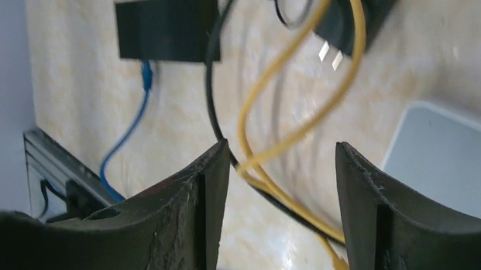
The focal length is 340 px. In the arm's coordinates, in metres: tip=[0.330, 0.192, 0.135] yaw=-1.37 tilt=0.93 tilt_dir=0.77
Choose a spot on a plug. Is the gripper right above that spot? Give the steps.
Plug: at (335, 28)
Where the gripper would land: (378, 113)
Offset right in the image ≈ -0.023 m
Offset up in the image ≈ 0.061 m
Image right, in the arm's axes = (cos(yaw), sin(yaw)) = (cos(-1.37), sin(-1.37)) = (0.199, -0.980)
Image up, in the arm's axes = (-sin(yaw), cos(yaw)) = (0.980, 0.199)
Move = offset right × image right + offset up × image up = -0.023 × (0.199, -0.980) + 0.061 × (0.980, 0.199) = (0.055, 0.035) m
Target = tip + move = (0.330, 0.192) + (0.055, 0.035) = (0.385, 0.227) m
Distance to move = √(0.055² + 0.035²) = 0.065 m
Lined up (within 0.02 m)? 0.065 ≥ 0.02, so no
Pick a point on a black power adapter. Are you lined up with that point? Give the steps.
Black power adapter: at (166, 22)
Where the gripper would land: (378, 113)
Offset right in the image ≈ -0.204 m
Offset up in the image ≈ 0.073 m
Image right, in the arm's axes = (cos(yaw), sin(yaw)) = (cos(-1.37), sin(-1.37)) = (0.199, -0.980)
Image up, in the arm's axes = (-sin(yaw), cos(yaw)) = (0.980, 0.199)
Move = offset right × image right + offset up × image up = -0.204 × (0.199, -0.980) + 0.073 × (0.980, 0.199) = (0.031, 0.214) m
Target = tip + move = (0.330, 0.192) + (0.031, 0.214) = (0.361, 0.406) m
Distance to move = √(0.031² + 0.214²) = 0.216 m
Lined up (within 0.02 m)? 0.216 ≥ 0.02, so no
